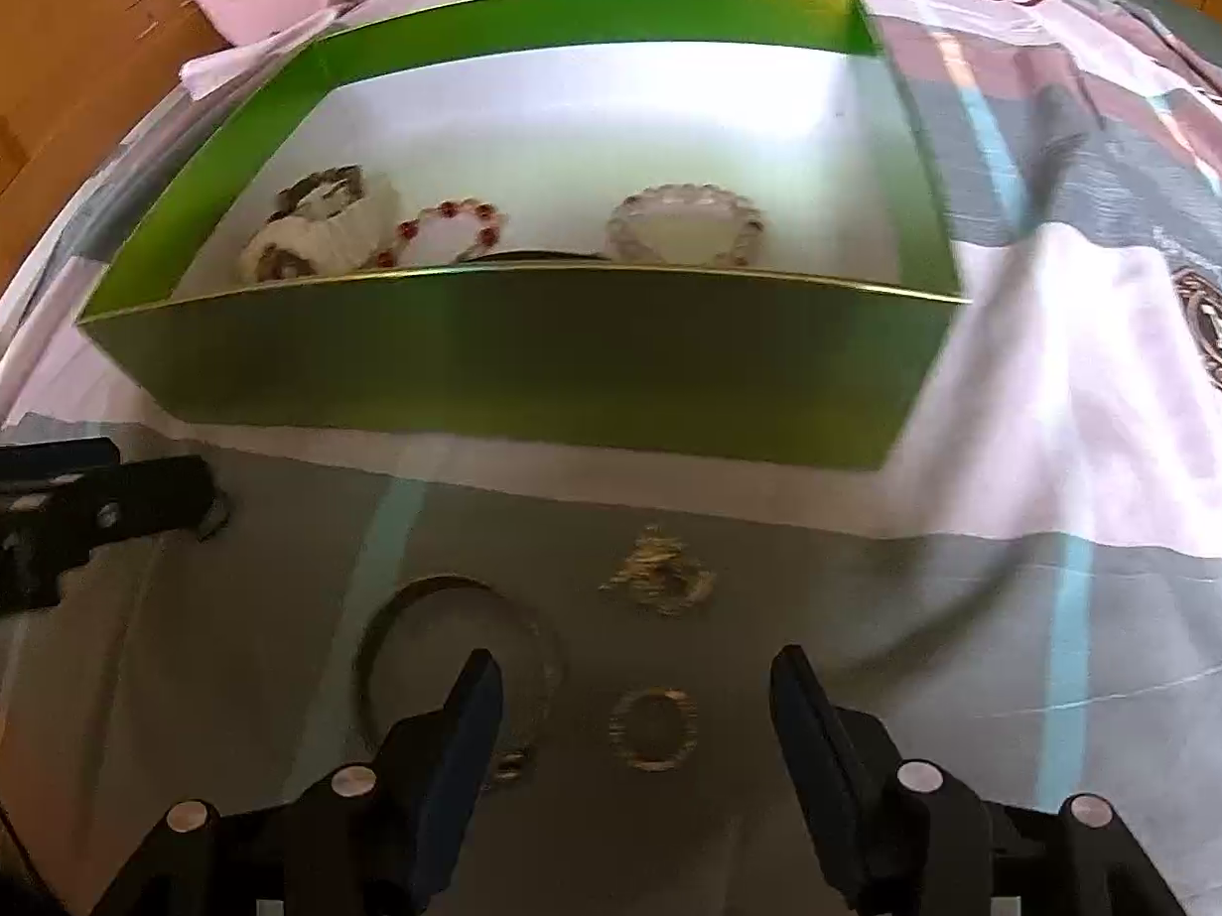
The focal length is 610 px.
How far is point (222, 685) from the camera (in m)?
0.157
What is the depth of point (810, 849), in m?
0.126
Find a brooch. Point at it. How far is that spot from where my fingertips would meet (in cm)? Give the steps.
Where the fingertips would meet: pixel (644, 676), depth ≈ 12.9 cm
Brooch: pixel (659, 577), depth ≈ 15.5 cm
Forward = object depth - fingertip depth = 15.5 - 12.9 = 2.6 cm
Right of the fingertips ≈ 0.4 cm
Down from the fingertips ≈ -1.9 cm
Total distance = sqrt(forward^2 + right^2 + down^2) = sqrt(2.6^2 + 0.4^2 + (-1.9)^2) = 3.2 cm
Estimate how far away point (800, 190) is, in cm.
21.7
